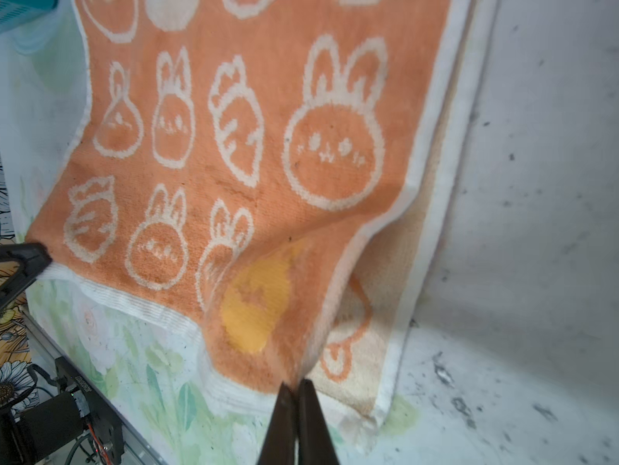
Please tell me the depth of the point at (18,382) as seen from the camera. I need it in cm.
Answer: 51.2 cm
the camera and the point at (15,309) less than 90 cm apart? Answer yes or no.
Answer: yes
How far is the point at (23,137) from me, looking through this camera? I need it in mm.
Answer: 346 mm
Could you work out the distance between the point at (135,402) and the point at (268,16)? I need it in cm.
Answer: 36.2 cm
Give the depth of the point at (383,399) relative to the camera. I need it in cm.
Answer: 12.6 cm
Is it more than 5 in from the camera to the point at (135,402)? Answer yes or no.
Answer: yes
